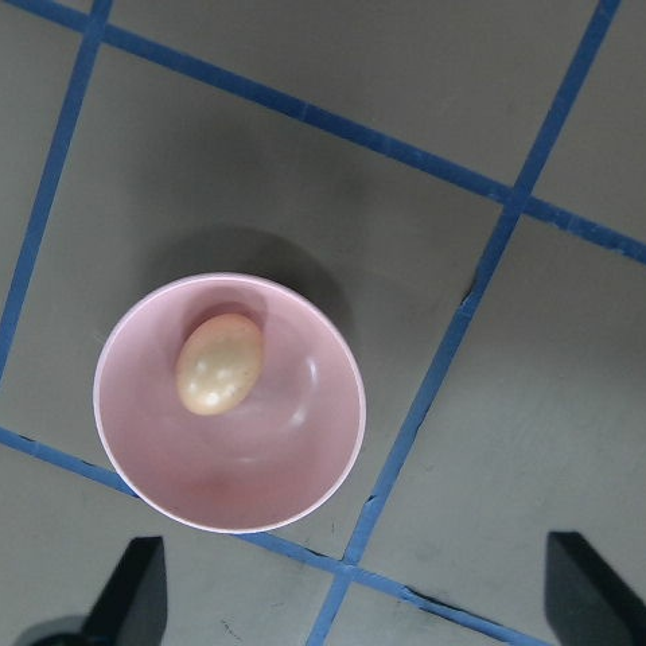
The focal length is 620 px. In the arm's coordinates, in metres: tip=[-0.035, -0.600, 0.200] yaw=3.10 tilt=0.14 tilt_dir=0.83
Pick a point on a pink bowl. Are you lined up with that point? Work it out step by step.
Pink bowl: at (252, 467)
Going straight down, the gripper lands at: (355, 382)
Error right in the image ~ -0.057 m
Error up in the image ~ -0.060 m
Image right, in the arm's axes = (cos(yaw), sin(yaw)) = (cos(3.10), sin(3.10)) = (-0.999, 0.042)
Image up, in the arm's axes = (-sin(yaw), cos(yaw)) = (-0.042, -0.999)
Move = error right * image right + error up * image up = -0.057 * (-0.999, 0.042) + (-0.060) * (-0.042, -0.999) = (0.059, 0.058) m
Goal = tip + move = (-0.035, -0.600) + (0.059, 0.058) = (0.024, -0.542) m
Distance to move = sqrt(0.059**2 + 0.058**2) = 0.083 m
Lined up (within 0.02 m)? 0.083 >= 0.02, so no
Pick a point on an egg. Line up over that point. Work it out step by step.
Egg: at (220, 364)
Going straight down, the gripper lands at: (355, 382)
Error right in the image ~ -0.069 m
Error up in the image ~ 0.003 m
Image right, in the arm's axes = (cos(yaw), sin(yaw)) = (cos(3.10), sin(3.10)) = (-0.999, 0.042)
Image up, in the arm's axes = (-sin(yaw), cos(yaw)) = (-0.042, -0.999)
Move = error right * image right + error up * image up = -0.069 * (-0.999, 0.042) + 0.003 * (-0.042, -0.999) = (0.069, -0.006) m
Goal = tip + move = (-0.035, -0.600) + (0.069, -0.006) = (0.034, -0.606) m
Distance to move = sqrt(0.069**2 + (-0.006)**2) = 0.069 m
Already lined up (within 0.02 m)? 0.069 >= 0.02, so no
